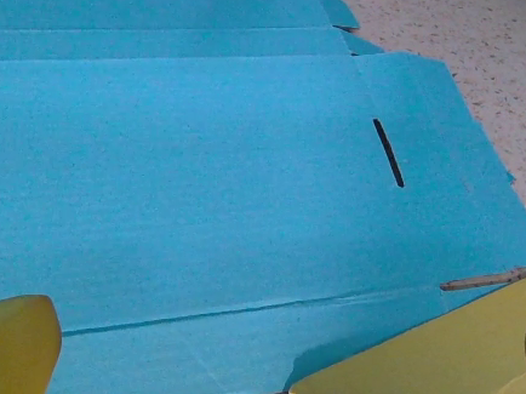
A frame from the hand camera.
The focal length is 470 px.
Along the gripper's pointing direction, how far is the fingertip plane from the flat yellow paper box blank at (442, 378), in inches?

Roughly 1.6 inches.

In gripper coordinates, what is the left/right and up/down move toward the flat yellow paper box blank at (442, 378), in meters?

Right 0.051 meters; down 0.067 meters.

